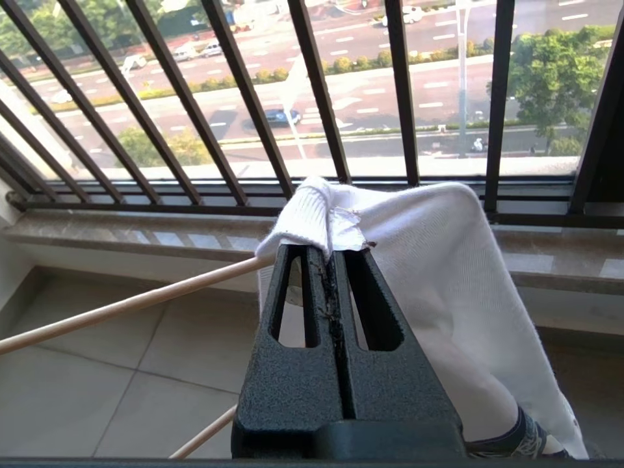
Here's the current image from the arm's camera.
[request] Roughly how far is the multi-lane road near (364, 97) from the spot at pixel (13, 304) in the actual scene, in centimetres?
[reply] 129.2 cm
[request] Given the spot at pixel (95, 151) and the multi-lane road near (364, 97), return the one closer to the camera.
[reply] the multi-lane road near (364, 97)
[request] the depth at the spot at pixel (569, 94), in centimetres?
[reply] 63.7 cm
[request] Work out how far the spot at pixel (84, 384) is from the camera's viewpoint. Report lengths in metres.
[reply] 1.118 m
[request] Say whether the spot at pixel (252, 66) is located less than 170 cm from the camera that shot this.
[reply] yep
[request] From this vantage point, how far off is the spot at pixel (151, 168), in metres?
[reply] 1.000 m
